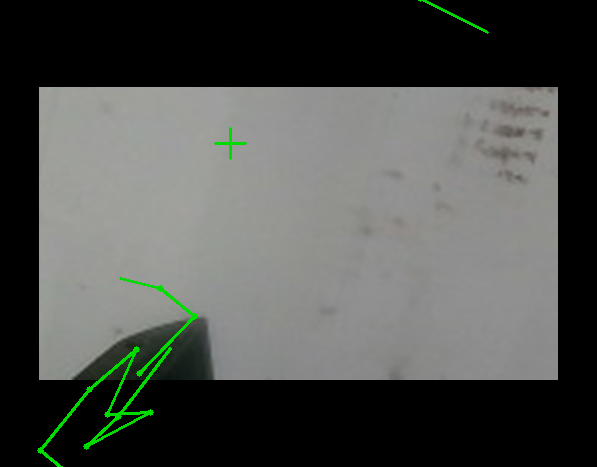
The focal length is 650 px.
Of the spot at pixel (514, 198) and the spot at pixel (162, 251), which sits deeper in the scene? the spot at pixel (162, 251)
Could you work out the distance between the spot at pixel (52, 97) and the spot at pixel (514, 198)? approx. 10.0 in
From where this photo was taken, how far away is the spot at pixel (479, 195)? approx. 12.4 in
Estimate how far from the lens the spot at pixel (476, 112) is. approx. 12.5 in
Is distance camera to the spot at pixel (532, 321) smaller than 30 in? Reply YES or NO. YES
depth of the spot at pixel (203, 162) approx. 14.2 in
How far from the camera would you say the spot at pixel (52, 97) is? approx. 15.3 in
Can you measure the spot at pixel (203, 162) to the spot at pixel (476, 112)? approx. 5.7 in
